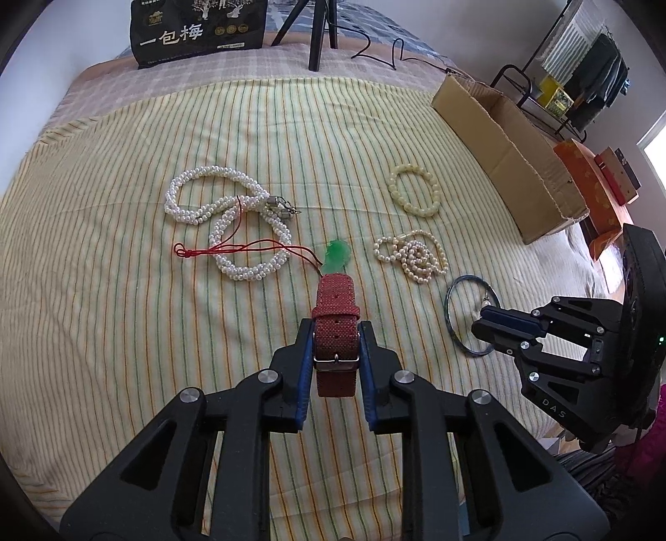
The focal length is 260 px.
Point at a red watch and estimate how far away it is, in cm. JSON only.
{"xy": [336, 314], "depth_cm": 11.4}
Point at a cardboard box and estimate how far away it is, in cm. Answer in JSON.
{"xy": [542, 198], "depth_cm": 20.2}
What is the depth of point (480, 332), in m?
0.17
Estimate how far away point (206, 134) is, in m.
0.20
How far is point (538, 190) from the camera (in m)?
0.20
